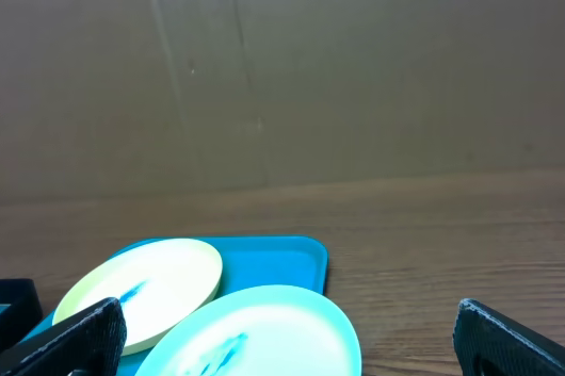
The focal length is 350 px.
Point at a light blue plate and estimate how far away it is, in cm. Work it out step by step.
Position in the image: (271, 334)
Endpoints: (166, 334), (355, 334)
Size in the image = 355 - 166 = 189 px
Real size ≈ 16.8 cm
Depth = focal length × real size / size in the image = 350 × 16.8 / 189 = 31.1 cm
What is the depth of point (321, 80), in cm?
56.1
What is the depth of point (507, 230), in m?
0.415
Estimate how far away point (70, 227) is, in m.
0.626
